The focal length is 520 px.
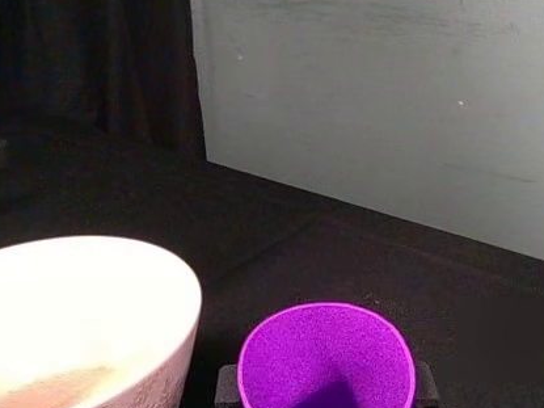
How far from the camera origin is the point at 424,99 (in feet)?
2.304

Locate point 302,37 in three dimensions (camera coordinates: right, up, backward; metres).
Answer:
(0.047, 0.260, -0.798)

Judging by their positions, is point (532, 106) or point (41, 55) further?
point (41, 55)

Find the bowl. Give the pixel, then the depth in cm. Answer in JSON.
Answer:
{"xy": [29, 312], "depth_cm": 26.2}

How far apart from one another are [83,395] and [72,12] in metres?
0.723

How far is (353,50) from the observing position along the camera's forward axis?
74.7 centimetres

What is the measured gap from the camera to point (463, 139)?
686mm

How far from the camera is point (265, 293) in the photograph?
14.09 inches

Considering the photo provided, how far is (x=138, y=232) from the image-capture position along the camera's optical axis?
0.443m

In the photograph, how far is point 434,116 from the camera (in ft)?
2.298

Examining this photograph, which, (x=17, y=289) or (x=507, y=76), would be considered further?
(x=507, y=76)

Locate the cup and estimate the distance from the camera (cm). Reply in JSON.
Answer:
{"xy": [328, 377], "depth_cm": 17.1}

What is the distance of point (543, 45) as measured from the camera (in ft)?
1.921

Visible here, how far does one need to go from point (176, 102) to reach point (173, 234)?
53.4 cm

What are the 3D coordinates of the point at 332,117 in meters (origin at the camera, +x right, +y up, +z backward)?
(0.095, 0.137, -0.810)

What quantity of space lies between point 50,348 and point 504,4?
59.8 cm

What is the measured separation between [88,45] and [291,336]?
808 millimetres

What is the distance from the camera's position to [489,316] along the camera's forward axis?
0.322 m

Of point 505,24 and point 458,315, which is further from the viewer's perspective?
point 505,24
